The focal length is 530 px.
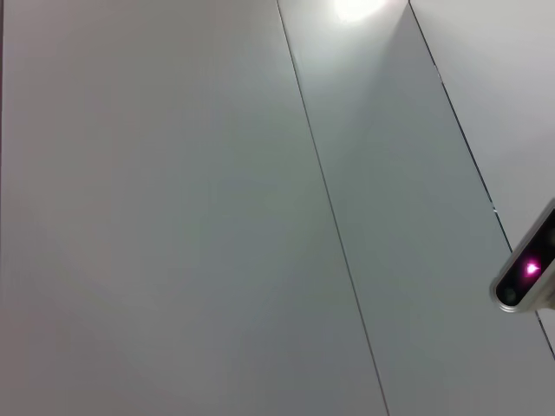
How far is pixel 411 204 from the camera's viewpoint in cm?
76.3

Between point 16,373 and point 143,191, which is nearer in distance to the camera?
point 16,373

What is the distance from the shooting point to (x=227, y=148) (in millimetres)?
628

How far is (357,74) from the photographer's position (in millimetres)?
829

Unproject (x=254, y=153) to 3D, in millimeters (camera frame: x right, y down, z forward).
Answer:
(-21, -69, 646)

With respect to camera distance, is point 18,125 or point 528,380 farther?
point 528,380

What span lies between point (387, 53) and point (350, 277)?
0.443 metres

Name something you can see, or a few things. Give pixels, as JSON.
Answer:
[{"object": "pink light", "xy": [530, 270]}]

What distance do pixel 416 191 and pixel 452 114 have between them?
220mm

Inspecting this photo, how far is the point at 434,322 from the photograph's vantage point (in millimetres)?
687

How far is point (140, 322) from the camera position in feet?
1.601

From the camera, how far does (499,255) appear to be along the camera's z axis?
827 mm

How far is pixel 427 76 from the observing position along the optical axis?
0.937 metres

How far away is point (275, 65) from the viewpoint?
2.413ft

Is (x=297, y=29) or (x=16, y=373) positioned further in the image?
(x=297, y=29)

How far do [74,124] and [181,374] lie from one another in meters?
0.272

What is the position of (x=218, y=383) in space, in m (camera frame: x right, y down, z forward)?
(-0.051, 0.164, 0.501)

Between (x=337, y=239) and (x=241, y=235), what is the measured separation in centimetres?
13.7
